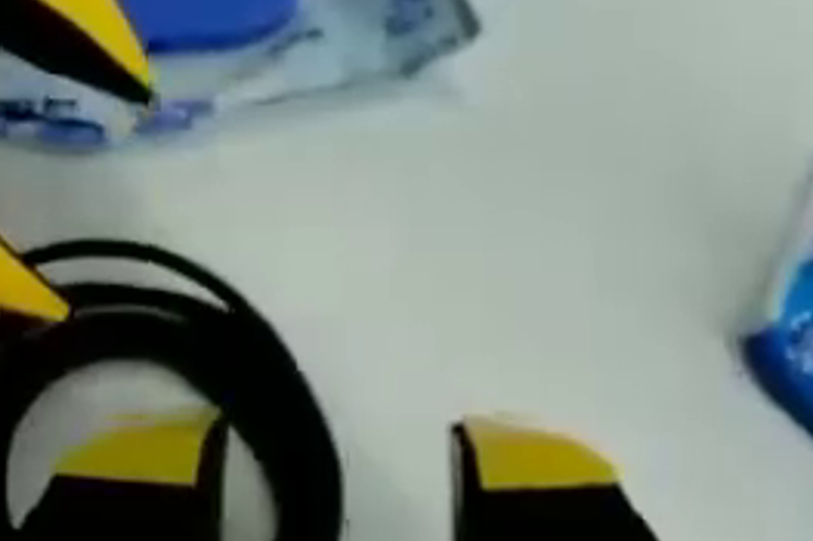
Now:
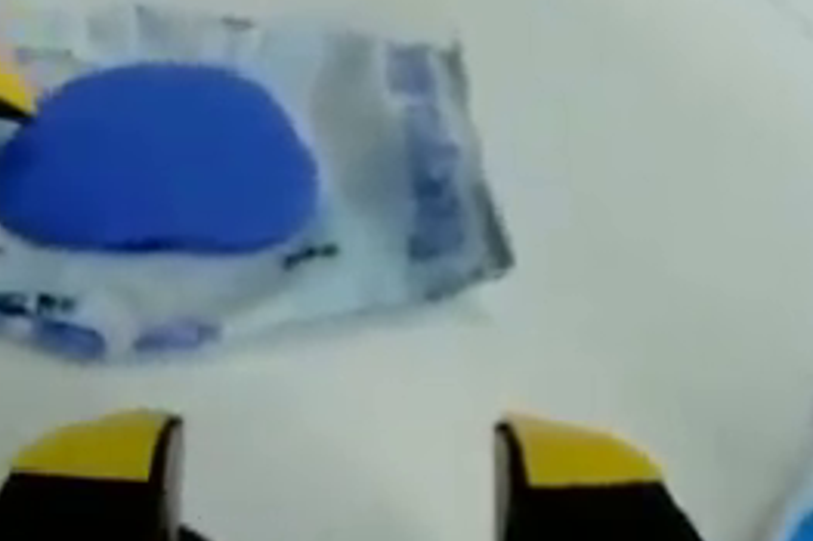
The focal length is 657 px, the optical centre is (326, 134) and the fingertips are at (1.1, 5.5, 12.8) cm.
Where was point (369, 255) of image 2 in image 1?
[349, 34]
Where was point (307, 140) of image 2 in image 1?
out of view
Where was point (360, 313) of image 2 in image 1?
[343, 86]
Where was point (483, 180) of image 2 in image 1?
out of view
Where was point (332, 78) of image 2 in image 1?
out of view
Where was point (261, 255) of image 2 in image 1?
[249, 47]
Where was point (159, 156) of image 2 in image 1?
out of view
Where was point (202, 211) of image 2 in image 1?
[192, 15]
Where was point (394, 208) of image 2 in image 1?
out of view
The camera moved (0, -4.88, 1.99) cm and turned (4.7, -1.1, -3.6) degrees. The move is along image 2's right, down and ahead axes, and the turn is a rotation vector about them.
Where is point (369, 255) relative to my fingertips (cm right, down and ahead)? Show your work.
Same point in image 1: (349, 34)
Lens distortion: small
Without the rotation = (349, 34) rotated by (-4.7, 1.1, 3.6) degrees = (366, 90)
Shift in y = 90 − 255 = -165 px
Pixels from centre = 90 − 134 = -44 px
Depth = (focal length × move down − pixels from centre × move ahead) ÷ shift = (657 × (-4.88) − (-44) × 1.99) ÷ (-165) = (-3206.16 − (-87.56)) ÷ (-165) = -3118.6 ÷ (-165) = 18.9 cm
Right of the camera = (x − centre x) × depth ÷ focal length = (369 − 326) × 18.9 ÷ 657 = 1.2 cm
Down from the camera = (y − centre y) × depth ÷ focal length = (255 − 134) × 18.9 ÷ 657 = 3.5 cm
From the fingertips = (right, down, depth) − fingertips = (1.2, 3.5, 18.9) − (1.1, 5.5, 12.8) = (0.1, -2.0, 6.1) cm
Would the fingertips close on that exact spot? no
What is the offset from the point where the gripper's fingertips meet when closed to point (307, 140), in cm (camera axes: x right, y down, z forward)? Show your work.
Same point in image 1: out of view, so can't triangulate
Depth ≈ 21.8 cm
Right of the camera = (x − centre x) × depth ÷ focal length = (307 − 326) × 21.8 ÷ 657 = -0.6 cm
Down from the camera = (y − centre y) × depth ÷ focal length = (140 − 134) × 21.8 ÷ 657 = 0.2 cm
From the fingertips = (right, down, depth) − fingertips = (-0.6, 0.2, 21.8) − (1.1, 5.5, 12.8) = (-1.7, -5.3, 9.0) cm
Would the fingertips close on that exact spot? no
